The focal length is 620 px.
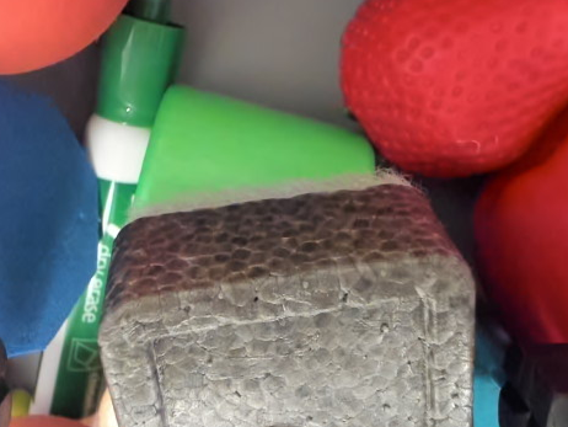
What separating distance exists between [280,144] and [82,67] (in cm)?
5.3

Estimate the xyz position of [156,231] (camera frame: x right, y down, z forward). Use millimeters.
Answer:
(-18, 3, 93)

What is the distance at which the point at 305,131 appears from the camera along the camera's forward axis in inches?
4.97

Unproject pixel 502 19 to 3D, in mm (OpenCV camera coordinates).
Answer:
(37, -33, 107)

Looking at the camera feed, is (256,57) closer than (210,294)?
No

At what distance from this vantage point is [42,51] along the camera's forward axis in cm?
10.9

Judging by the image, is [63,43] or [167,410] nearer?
[167,410]

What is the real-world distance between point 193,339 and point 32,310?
0.050 m

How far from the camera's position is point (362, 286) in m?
0.081

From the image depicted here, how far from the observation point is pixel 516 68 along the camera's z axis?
0.355 ft

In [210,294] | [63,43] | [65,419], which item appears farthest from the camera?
[65,419]

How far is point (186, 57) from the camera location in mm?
144

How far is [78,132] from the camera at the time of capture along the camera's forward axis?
14.7cm

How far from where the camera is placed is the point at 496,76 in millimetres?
109

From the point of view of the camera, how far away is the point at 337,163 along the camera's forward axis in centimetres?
12.3

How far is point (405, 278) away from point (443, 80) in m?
0.045

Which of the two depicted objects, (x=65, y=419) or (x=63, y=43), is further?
(x=65, y=419)

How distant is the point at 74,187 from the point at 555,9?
0.097 m

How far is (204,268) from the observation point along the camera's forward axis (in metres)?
0.084

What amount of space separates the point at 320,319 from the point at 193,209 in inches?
1.06

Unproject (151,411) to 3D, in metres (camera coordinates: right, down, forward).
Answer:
(-0.018, 0.027, 0.087)

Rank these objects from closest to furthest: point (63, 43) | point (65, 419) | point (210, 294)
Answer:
point (210, 294)
point (63, 43)
point (65, 419)

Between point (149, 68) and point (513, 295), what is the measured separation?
0.085 meters
